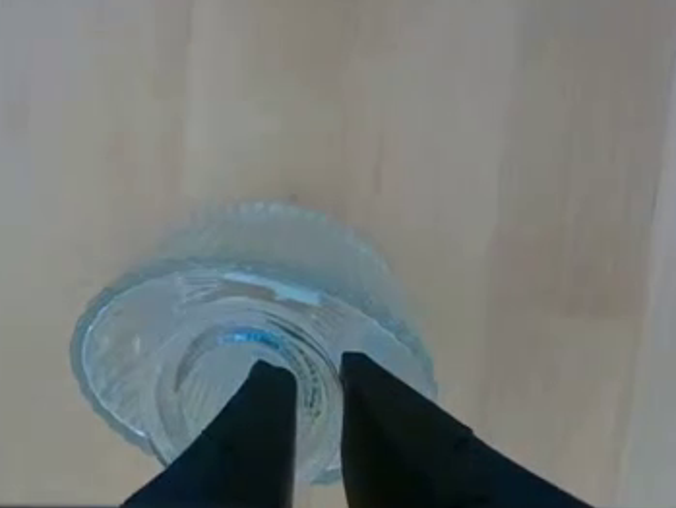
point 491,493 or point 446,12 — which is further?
point 446,12

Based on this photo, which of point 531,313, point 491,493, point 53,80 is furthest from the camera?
point 531,313

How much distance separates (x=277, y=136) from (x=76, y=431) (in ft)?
0.345

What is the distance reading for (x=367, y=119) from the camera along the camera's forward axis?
0.185m

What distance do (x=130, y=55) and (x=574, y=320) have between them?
0.151 metres

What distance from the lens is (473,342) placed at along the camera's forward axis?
19.1cm

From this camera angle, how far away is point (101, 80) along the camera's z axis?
0.572ft

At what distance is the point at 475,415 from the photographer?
0.629 feet

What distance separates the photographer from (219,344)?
106mm

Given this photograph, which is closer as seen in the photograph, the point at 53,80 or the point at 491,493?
the point at 491,493

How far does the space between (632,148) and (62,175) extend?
166mm

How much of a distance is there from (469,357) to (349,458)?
0.343ft

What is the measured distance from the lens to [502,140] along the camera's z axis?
0.623ft

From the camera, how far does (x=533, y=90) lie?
7.51 inches

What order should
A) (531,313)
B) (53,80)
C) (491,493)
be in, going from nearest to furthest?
(491,493) < (53,80) < (531,313)

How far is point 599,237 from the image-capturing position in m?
0.195

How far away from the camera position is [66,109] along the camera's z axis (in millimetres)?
173

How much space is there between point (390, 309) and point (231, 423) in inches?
4.44

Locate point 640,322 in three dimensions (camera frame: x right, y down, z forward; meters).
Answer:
(0.088, 0.020, 0.197)

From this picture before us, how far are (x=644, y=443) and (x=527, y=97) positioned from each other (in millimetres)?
108

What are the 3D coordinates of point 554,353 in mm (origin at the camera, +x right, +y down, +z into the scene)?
(63, 30, 194)

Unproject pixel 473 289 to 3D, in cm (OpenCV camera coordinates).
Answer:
(3.9, 1.1, 19.0)
